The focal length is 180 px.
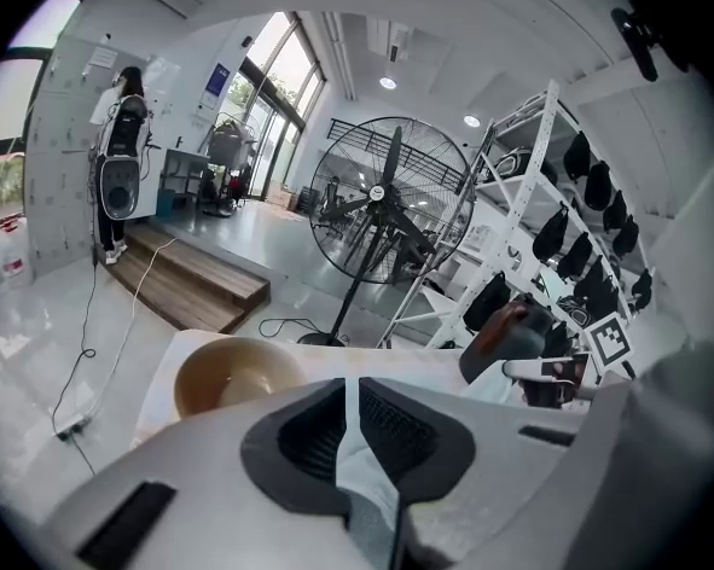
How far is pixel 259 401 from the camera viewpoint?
0.209 ft

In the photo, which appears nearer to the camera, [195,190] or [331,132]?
[195,190]

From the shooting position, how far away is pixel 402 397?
7.9 centimetres

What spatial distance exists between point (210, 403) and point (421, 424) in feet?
0.64

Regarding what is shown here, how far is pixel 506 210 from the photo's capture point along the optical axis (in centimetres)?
106.0

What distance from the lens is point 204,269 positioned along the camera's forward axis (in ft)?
3.83

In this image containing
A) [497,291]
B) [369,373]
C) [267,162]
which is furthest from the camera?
[267,162]

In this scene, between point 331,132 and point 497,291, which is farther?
point 331,132

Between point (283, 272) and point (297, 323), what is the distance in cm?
45.1

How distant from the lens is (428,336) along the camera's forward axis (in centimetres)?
148.7

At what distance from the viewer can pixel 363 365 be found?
28.6cm

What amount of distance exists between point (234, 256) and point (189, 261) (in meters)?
0.39

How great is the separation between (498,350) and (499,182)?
0.88m

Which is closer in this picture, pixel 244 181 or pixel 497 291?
pixel 497 291

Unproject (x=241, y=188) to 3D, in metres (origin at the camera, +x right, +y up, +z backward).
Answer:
(-2.285, 1.932, -3.010)

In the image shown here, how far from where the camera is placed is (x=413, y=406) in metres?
0.07

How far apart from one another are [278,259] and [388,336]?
49.60 inches

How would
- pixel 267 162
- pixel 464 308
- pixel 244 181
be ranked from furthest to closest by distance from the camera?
1. pixel 267 162
2. pixel 244 181
3. pixel 464 308

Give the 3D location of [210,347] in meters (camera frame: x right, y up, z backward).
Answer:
(-0.145, -0.062, -0.146)

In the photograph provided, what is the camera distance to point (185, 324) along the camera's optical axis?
2.706 feet

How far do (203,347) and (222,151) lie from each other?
3.36 m

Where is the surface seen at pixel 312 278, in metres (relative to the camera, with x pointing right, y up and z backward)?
(-0.404, 0.061, -1.620)

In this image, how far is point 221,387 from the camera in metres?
0.15
